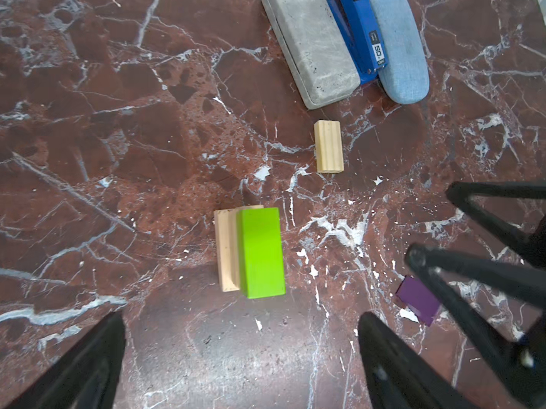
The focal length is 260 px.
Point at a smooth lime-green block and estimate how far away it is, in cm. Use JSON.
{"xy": [259, 226], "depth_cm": 19.7}
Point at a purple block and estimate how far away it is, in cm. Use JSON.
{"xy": [413, 293], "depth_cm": 32.0}
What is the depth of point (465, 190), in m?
0.212
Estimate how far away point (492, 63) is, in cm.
42.1
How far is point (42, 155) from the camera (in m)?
0.269
